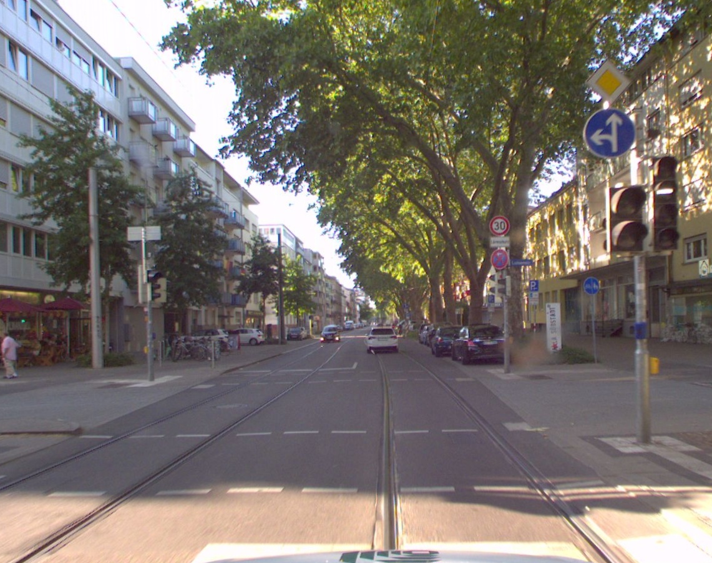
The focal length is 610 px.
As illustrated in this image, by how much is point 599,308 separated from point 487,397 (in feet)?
118

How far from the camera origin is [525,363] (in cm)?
2089

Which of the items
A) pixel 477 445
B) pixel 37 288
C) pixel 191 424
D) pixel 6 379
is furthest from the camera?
pixel 37 288

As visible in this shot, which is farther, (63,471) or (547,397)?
(547,397)

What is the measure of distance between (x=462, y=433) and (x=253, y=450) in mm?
2854

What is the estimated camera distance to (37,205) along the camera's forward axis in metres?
25.0

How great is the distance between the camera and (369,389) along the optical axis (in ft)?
47.0

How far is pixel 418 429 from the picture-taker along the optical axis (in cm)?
867

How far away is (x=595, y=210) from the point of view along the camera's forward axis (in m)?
45.1

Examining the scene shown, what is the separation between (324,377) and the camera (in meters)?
18.3

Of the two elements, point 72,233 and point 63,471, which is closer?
point 63,471

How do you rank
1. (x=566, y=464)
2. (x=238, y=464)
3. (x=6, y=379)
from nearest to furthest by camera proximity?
(x=566, y=464)
(x=238, y=464)
(x=6, y=379)

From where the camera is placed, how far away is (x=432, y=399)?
1207cm

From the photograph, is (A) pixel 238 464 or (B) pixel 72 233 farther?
(B) pixel 72 233

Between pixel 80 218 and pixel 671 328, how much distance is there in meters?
29.3

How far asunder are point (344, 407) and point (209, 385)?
22.4 ft

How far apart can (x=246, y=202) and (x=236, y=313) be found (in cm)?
1738

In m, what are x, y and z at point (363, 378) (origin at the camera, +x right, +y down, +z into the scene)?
(0.25, 2.79, 17.41)

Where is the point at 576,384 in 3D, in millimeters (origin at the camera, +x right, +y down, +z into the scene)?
(5278, 2438, 14039)

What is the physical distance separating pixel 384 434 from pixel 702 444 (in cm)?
398

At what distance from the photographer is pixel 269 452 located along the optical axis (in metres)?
7.35

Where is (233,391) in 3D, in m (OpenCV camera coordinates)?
(-3.02, 2.72, 15.08)

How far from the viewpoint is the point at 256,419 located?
10369mm
